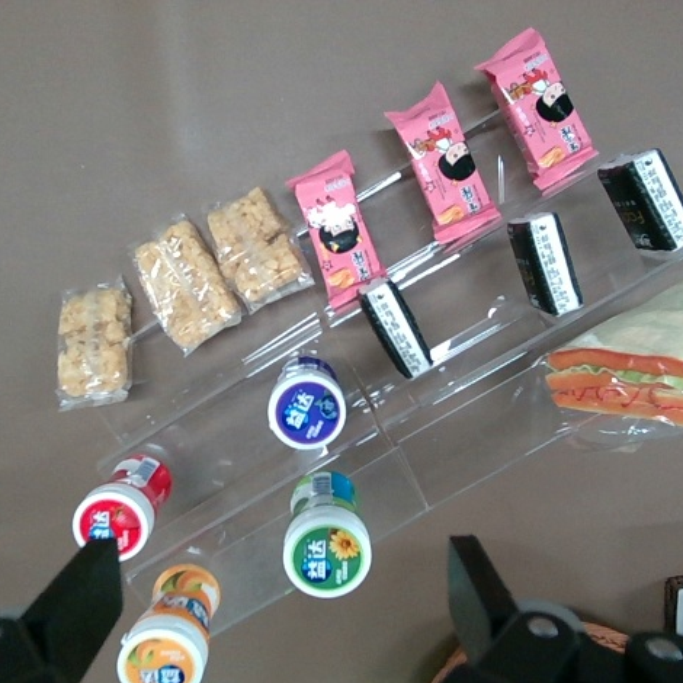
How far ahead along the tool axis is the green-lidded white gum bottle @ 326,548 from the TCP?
177 mm
